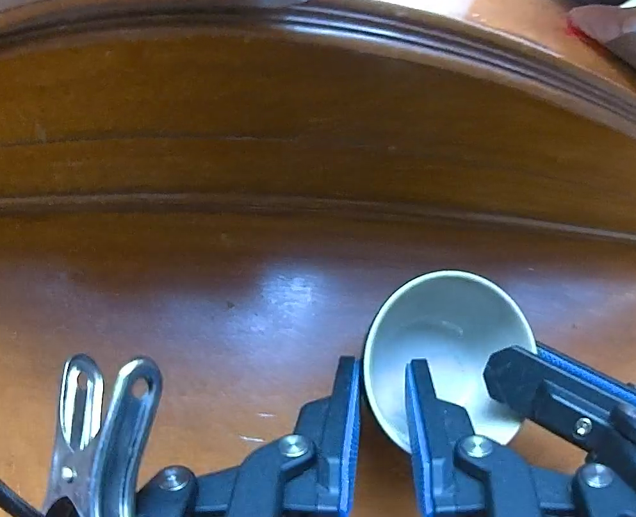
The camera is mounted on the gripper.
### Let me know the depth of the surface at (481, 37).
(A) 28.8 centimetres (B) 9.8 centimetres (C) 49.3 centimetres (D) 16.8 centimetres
B

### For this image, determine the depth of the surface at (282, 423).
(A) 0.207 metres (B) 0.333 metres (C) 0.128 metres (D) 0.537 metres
C

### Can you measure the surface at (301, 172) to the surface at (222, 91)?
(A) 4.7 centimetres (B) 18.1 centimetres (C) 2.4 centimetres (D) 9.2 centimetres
A

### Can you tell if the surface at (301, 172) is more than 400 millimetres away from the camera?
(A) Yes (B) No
B

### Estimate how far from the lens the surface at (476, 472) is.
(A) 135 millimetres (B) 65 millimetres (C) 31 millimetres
B

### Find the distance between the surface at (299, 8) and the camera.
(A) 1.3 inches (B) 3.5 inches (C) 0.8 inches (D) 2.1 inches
B

